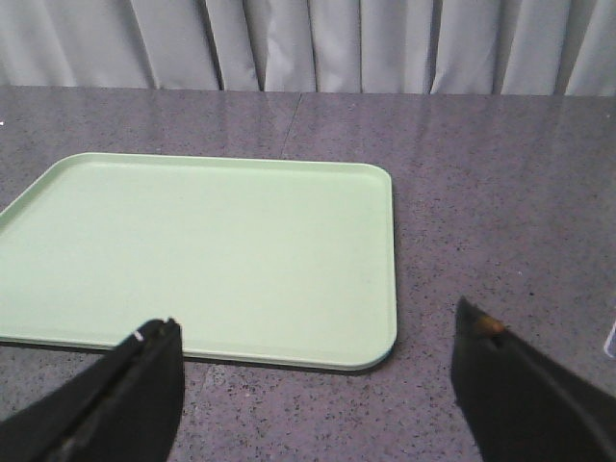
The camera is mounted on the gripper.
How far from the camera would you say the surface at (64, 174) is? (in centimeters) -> 53.7 cm.
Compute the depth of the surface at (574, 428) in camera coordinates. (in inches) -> 2.6 in.
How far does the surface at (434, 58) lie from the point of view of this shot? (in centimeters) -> 70.2 cm.
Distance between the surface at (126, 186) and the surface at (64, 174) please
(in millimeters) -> 84 mm.
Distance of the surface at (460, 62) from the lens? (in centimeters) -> 68.6 cm.
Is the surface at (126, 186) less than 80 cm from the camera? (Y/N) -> Y.
